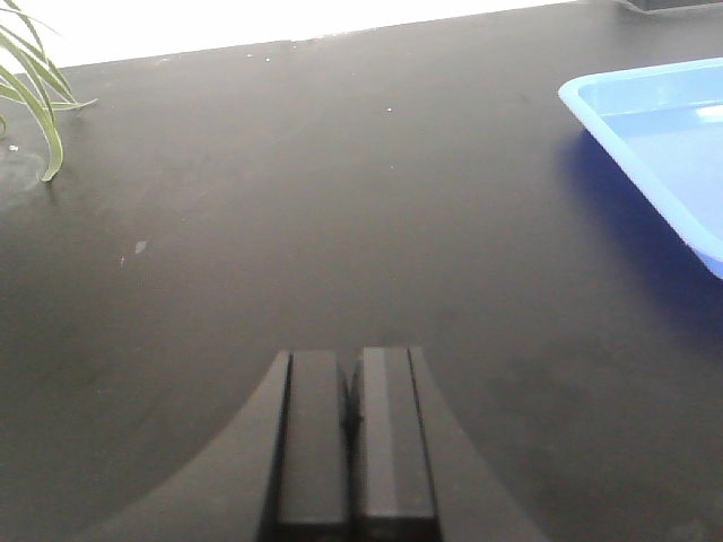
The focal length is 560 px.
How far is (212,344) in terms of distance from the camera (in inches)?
12.32

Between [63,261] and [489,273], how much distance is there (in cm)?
29.7

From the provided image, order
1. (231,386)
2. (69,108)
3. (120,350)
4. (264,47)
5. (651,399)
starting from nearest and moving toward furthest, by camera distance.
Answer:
(651,399), (231,386), (120,350), (69,108), (264,47)

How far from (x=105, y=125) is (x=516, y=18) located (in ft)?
1.71

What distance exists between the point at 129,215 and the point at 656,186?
0.37m

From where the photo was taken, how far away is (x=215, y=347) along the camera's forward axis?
0.31 meters

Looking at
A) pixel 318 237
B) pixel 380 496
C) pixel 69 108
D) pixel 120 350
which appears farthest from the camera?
pixel 69 108

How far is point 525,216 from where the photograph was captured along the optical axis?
1.214 ft

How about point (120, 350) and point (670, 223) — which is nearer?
point (670, 223)

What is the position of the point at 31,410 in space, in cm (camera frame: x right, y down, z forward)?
(-16.5, 8.4, 29.1)

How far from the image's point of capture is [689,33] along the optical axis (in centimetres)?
60.0

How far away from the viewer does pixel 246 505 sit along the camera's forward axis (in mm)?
68

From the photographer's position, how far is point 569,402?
25.2 centimetres

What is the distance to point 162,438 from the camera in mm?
266

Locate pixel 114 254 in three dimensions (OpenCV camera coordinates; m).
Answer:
(-0.168, 0.004, 0.400)

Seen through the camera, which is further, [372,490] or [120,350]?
[120,350]

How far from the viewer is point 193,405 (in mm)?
279

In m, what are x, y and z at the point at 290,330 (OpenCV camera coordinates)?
(-0.033, 0.046, 0.314)

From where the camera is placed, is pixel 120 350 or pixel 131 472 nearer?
pixel 131 472

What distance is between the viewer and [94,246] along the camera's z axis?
41.2 centimetres

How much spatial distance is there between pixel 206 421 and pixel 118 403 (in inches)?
2.05

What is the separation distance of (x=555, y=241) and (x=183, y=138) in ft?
1.23

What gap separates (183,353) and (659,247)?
0.28 m
